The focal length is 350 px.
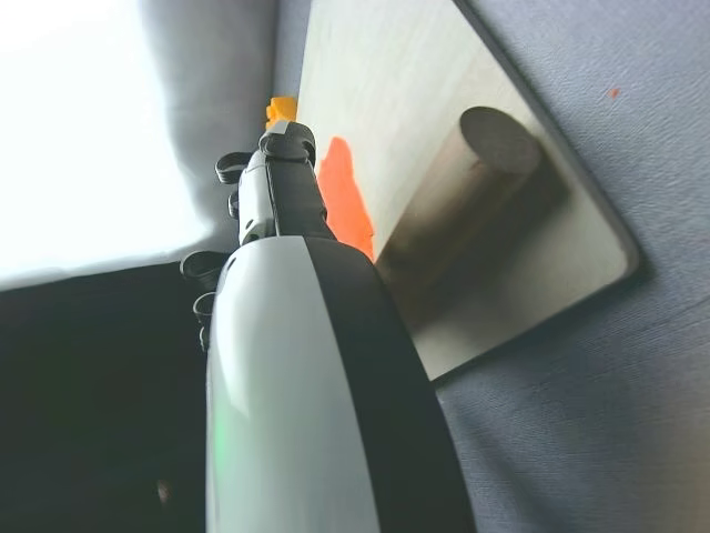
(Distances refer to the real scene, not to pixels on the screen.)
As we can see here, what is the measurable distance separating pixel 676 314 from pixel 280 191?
110mm

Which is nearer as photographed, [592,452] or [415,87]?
[592,452]

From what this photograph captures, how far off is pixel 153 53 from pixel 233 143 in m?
0.106

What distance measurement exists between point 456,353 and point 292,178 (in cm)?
10.2

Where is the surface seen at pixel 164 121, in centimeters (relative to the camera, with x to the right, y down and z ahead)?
(-19.8, -16.9, 33.1)

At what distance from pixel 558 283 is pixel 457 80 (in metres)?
0.080

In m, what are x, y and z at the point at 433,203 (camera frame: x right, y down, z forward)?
(0.020, -0.028, 0.108)

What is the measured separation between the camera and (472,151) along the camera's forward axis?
0.091m

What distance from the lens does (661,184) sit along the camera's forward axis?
0.268 feet

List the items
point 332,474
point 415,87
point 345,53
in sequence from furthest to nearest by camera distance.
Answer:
point 345,53 → point 415,87 → point 332,474

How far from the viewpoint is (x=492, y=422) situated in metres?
0.154

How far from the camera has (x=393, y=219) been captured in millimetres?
180

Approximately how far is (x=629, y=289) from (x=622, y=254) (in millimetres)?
11

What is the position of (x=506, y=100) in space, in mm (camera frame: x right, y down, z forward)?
(43, -61, 108)

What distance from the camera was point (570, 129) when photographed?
98mm

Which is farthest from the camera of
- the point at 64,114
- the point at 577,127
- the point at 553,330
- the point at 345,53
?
the point at 64,114

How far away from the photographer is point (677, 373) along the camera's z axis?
8.7cm

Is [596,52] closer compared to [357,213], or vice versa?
[596,52]

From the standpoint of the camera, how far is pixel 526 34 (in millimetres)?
103

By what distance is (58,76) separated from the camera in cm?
27.2

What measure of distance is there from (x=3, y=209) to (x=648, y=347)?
538mm

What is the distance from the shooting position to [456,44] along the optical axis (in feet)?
0.394

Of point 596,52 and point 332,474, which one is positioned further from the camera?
point 596,52
